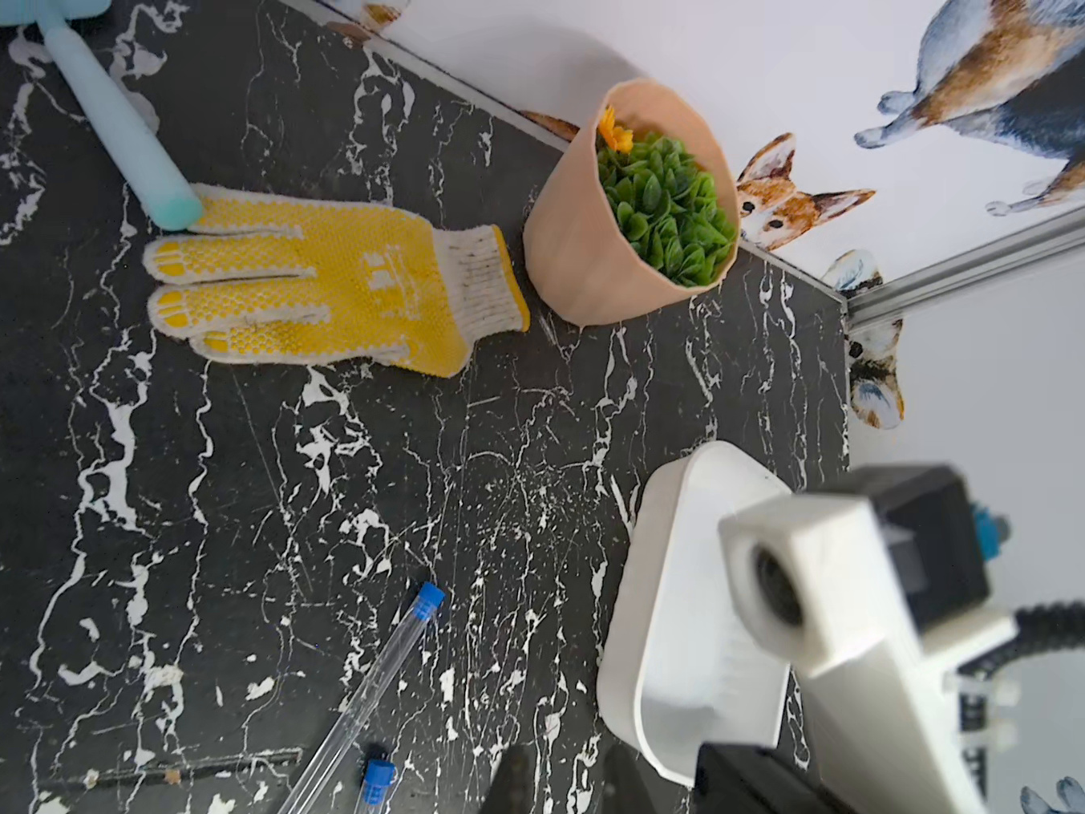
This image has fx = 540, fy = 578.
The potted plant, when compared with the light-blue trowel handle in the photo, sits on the right.
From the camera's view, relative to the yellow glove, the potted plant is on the right.
